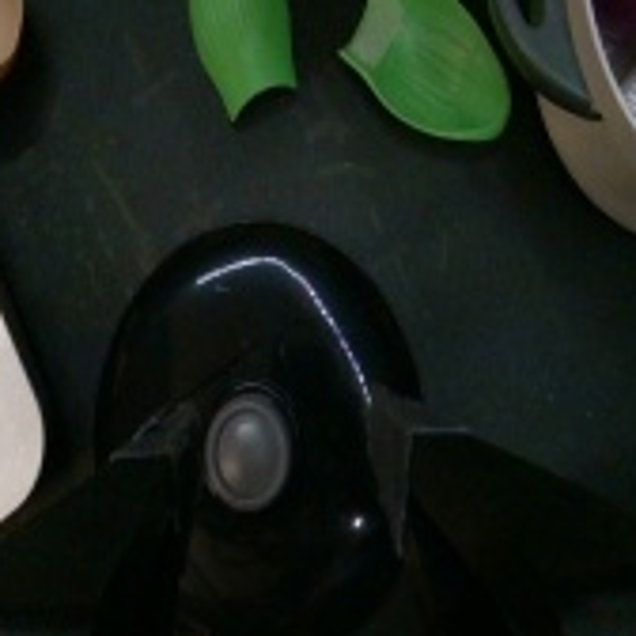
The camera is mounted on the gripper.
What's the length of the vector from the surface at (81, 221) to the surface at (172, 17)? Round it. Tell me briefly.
They're about 6cm apart.

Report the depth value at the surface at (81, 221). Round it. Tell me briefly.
The surface at (81, 221) sits about 19cm away.

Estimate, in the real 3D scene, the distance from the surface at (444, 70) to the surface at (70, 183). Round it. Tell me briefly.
roughly 13cm

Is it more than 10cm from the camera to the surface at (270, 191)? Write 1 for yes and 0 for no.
1

